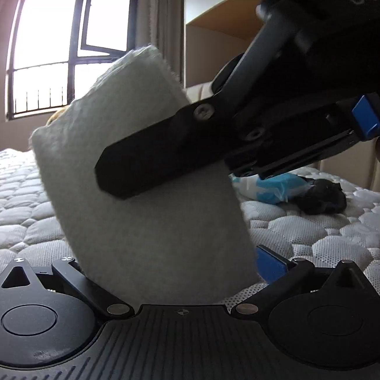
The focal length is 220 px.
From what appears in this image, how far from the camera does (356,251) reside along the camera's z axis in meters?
0.180

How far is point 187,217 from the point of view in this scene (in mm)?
69

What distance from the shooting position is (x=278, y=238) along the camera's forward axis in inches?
8.80

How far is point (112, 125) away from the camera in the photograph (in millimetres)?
67

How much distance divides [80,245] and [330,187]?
35.9 centimetres

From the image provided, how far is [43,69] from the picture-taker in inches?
60.78

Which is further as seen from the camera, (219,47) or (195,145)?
(219,47)

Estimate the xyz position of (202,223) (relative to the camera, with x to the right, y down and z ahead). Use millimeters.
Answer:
(4, 11, 69)

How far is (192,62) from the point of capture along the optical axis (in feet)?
4.472

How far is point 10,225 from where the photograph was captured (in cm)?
22.9

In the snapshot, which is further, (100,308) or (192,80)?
(192,80)

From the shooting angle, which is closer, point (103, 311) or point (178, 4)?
point (103, 311)

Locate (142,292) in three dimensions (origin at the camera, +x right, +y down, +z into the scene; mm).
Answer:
(-17, 37, 73)

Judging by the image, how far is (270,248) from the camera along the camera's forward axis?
0.678ft

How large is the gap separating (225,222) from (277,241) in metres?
0.176

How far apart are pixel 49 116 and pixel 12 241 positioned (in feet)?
6.480

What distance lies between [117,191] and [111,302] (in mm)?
37
